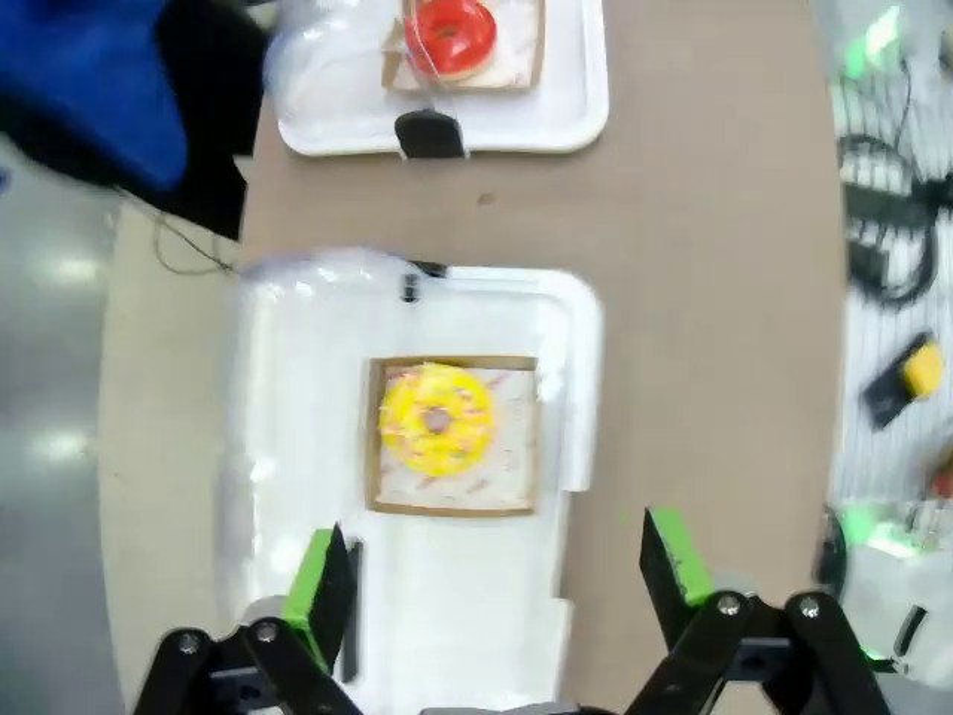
Comparing the cardboard box seen at (381, 365) and the yellow donut seen at (438, 408), the physically smaller object is the yellow donut.
The red-glazed donut seen at (451, 30) is the target; the vertical direction the yellow donut seen at (438, 408) needs to travel in the image is up.
The vertical direction in the picture that takes the cardboard box seen at (381, 365) to the red-glazed donut seen at (451, 30) is up.
